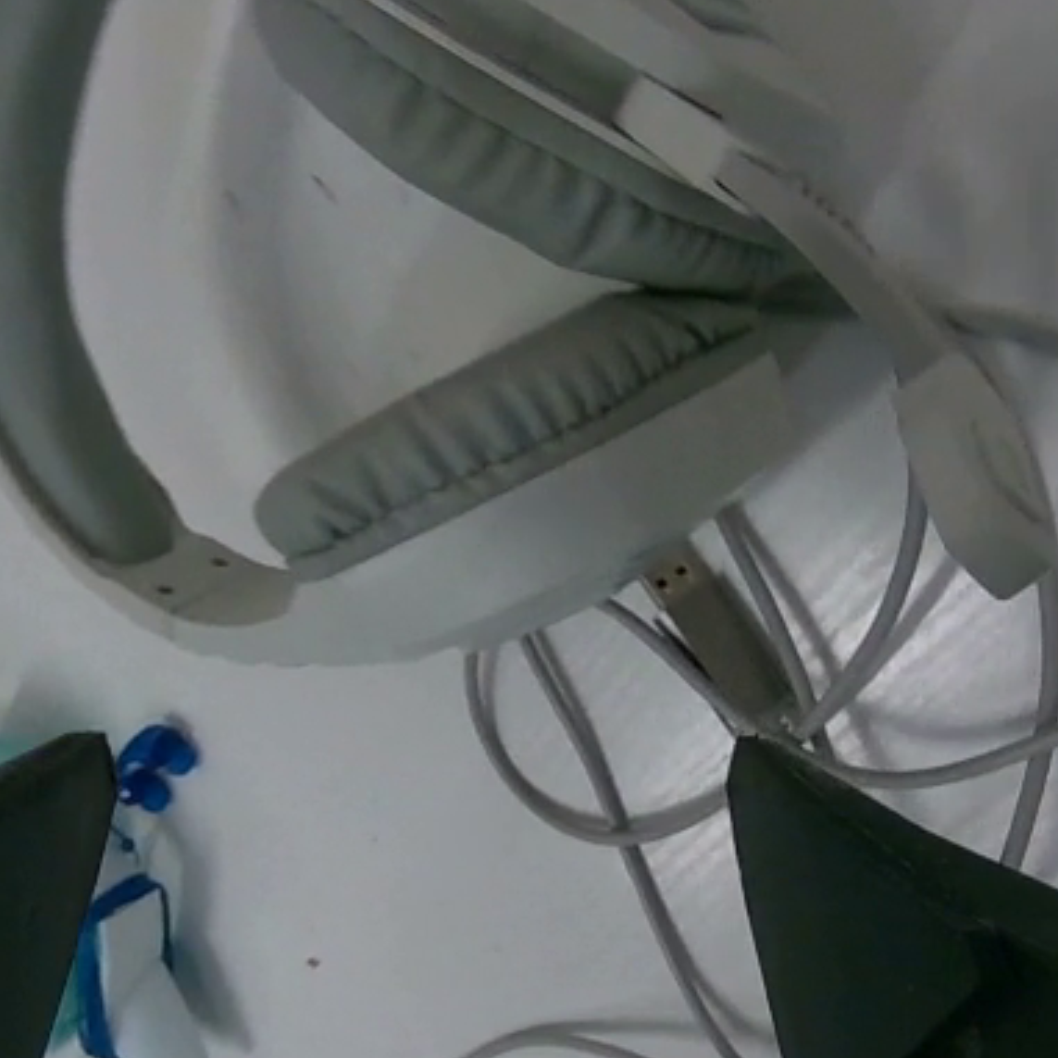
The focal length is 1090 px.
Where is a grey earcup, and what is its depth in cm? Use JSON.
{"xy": [609, 367], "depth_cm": 19.2}
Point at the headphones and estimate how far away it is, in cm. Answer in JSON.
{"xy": [504, 495], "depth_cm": 19.3}
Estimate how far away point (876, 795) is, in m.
0.256
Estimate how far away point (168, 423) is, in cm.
36.8
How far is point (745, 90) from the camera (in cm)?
17.5
